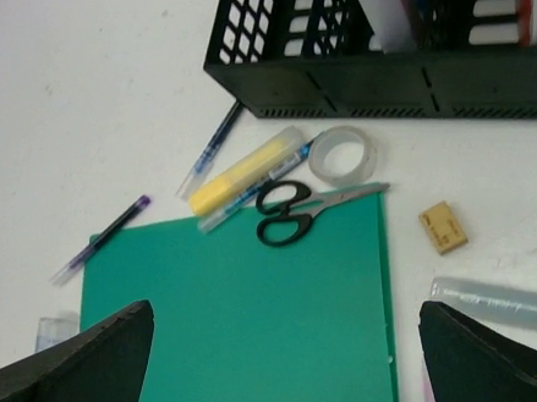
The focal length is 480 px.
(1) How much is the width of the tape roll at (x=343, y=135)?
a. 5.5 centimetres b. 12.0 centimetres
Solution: a
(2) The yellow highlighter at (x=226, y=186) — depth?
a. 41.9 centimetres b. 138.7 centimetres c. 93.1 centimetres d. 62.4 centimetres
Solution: a
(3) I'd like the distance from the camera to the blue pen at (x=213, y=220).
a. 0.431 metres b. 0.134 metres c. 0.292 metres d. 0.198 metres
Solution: a
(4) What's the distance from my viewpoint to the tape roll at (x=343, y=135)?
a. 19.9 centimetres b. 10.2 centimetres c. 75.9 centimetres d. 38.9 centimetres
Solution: d
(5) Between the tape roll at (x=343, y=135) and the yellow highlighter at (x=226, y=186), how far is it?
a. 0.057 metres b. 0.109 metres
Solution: b
